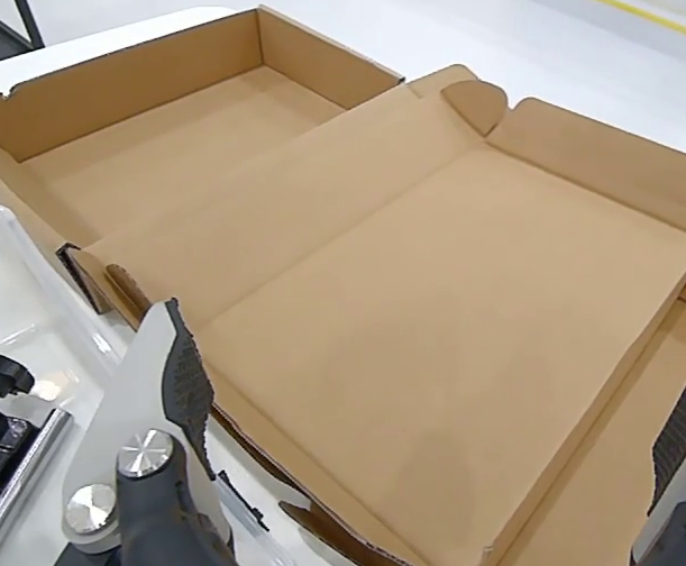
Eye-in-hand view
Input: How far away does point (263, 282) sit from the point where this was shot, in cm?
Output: 36.9
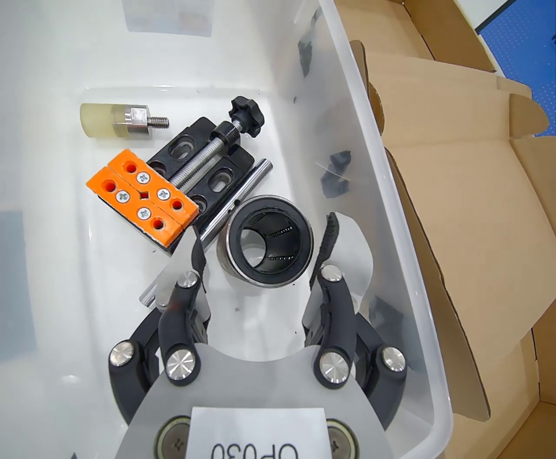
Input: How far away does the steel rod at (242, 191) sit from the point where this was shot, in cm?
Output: 17.3
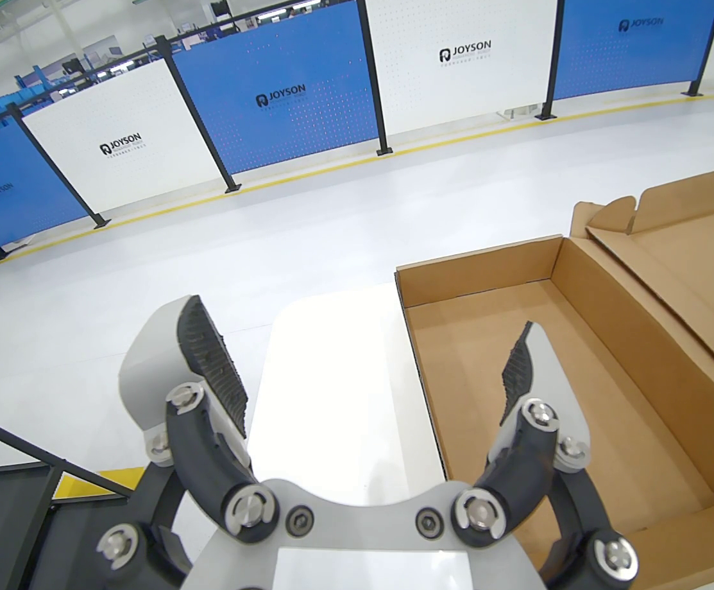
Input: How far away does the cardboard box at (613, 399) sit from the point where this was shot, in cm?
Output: 28.2
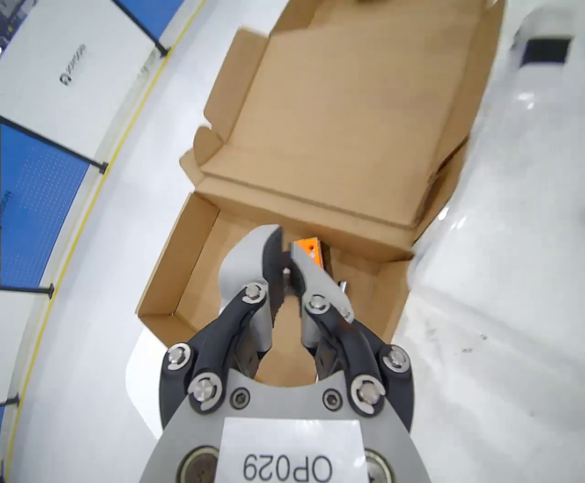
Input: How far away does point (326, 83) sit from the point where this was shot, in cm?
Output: 29.2
